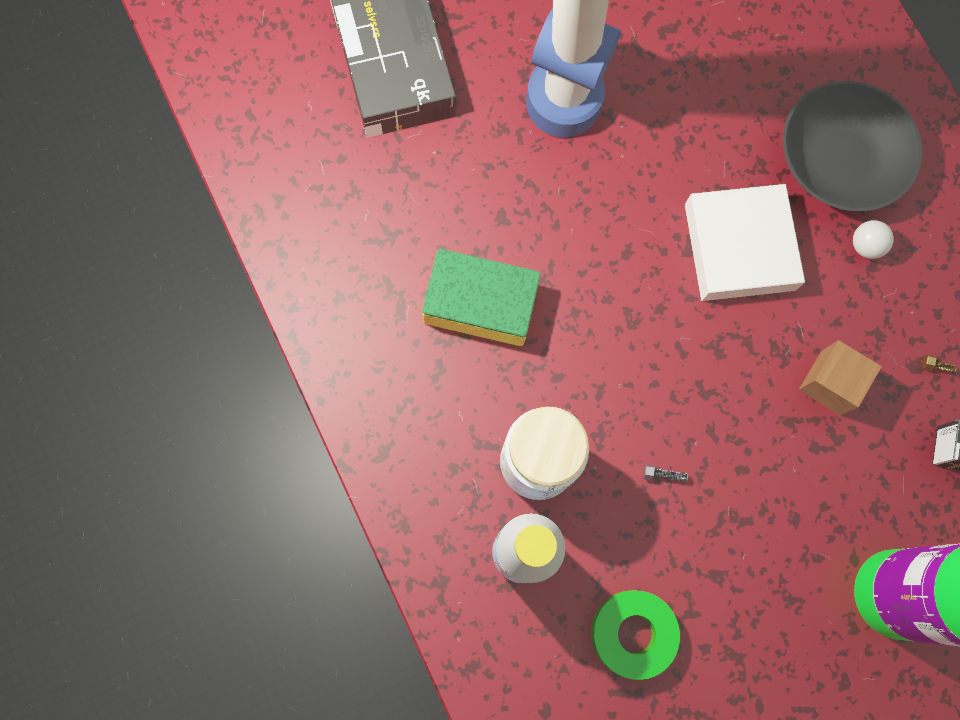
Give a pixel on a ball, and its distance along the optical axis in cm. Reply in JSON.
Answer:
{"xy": [873, 239], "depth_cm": 91.8}

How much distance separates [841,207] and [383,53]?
1.443 ft

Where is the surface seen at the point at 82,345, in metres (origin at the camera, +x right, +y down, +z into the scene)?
(-0.620, -0.023, 1.593)

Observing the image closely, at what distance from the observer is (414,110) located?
93.2 centimetres

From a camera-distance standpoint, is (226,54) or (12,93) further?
(12,93)

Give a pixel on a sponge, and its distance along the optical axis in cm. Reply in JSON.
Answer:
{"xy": [480, 297], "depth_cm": 88.9}

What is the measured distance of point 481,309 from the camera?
88.6 centimetres

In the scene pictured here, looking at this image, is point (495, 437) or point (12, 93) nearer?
point (495, 437)

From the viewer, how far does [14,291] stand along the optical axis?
1608 mm

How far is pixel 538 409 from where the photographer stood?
79.9 centimetres

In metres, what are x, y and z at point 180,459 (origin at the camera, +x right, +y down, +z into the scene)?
(-0.457, 0.152, 1.558)

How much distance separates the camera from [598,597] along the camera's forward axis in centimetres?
87.5

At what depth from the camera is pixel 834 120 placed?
3.189 feet

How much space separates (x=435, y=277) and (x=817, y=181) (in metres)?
0.38

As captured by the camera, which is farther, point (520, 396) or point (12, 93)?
point (12, 93)

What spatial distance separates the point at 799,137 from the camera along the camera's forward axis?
962 millimetres

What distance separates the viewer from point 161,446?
5.124 ft

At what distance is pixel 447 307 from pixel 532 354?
0.303ft

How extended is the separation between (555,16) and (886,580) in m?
0.52
